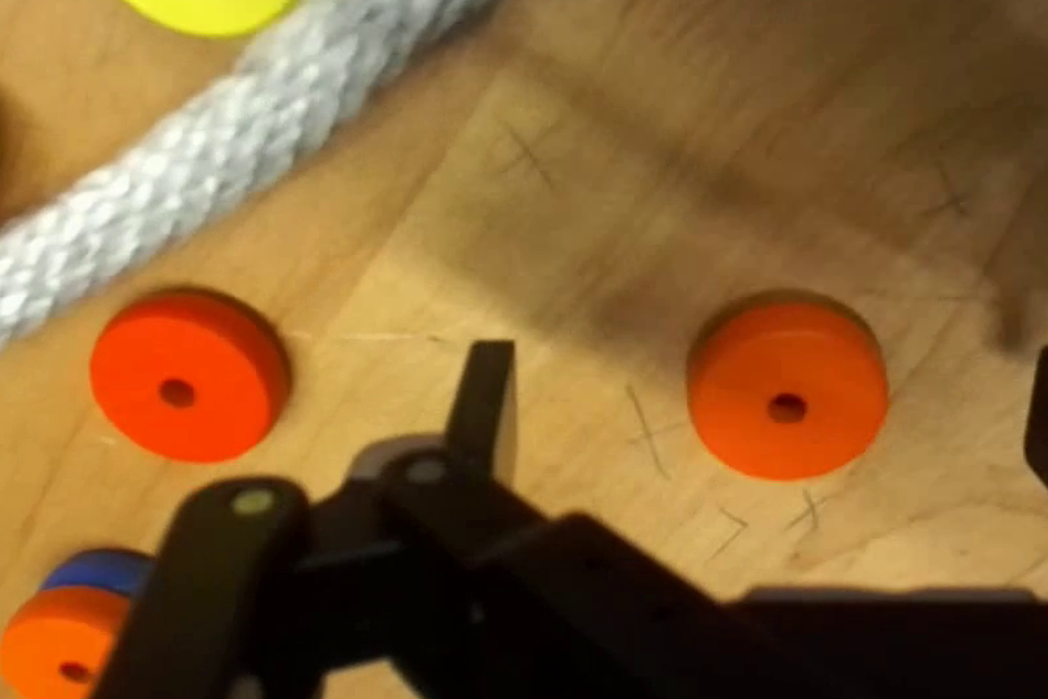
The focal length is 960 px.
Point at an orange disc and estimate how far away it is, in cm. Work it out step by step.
Location: (787, 386)
Opposite edges: (688, 398), (887, 375)
Size in pixels = √((887 − 688)² + (398 − 375)²) = 200 px
True size ≈ 3.6 cm
Depth = focal length × true size ÷ size in pixels = 960 × 3.6 ÷ 200 = 17.3 cm
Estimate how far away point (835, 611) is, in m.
0.094
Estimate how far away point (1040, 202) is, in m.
0.165
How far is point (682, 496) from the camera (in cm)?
20.4
